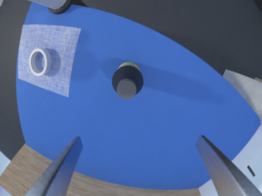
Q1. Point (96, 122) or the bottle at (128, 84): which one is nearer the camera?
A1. the bottle at (128, 84)

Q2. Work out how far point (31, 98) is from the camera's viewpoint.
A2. 13.9in

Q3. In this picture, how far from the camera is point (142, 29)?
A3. 10.7in

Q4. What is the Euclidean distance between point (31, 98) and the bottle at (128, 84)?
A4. 17.7in

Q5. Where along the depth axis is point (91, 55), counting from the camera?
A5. 11.8in

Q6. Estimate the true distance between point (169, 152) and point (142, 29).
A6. 19.2in

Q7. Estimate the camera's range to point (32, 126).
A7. 16.3in

